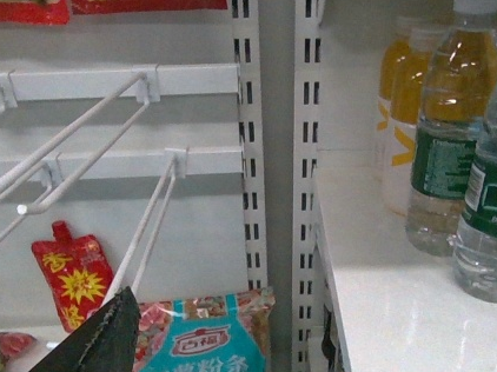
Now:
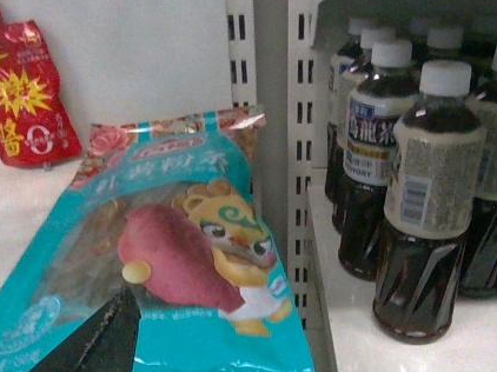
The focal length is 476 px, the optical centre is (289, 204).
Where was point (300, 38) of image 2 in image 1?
[302, 239]
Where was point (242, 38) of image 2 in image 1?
[256, 238]
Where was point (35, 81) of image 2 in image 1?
[93, 276]
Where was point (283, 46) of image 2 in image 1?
[289, 242]
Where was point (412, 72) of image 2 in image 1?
hidden
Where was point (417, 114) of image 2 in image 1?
out of view
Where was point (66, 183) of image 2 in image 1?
hidden
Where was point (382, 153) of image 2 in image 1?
out of view
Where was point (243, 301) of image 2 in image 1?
out of view
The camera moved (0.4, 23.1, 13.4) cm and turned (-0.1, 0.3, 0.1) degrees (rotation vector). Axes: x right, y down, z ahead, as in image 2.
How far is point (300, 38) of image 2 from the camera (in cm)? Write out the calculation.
In image 1: (302, 239)
Lens distortion: small
Corrected for the turn = (302, 239) rotated by (0.1, -0.3, -0.1) degrees = (300, 238)
Shift in y = 238 - 38 = 200 px
Pixels from centre = 238 - 204 = 34 px
Depth = (focal length · move down - pixels from centre · move ahead) / shift = (476 · 23.1 - 34 · 13.4) / 200 = (10995.6 - 455.6) / 200 = 10540 / 200 = 52.7 cm
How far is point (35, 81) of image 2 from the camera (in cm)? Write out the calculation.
In image 1: (93, 276)
Lens distortion: small
Corrected for the turn = (93, 276) rotated by (0.1, -0.3, -0.1) degrees = (90, 276)
Shift in y = 276 - 81 = 195 px
Pixels from centre = 276 - 204 = 72 px
Depth = (focal length · move down - pixels from centre · move ahead) / shift = (476 · 23.1 - 72 · 13.4) / 195 = (10995.6 - 964.8) / 195 = 10030.8 / 195 = 51.4 cm
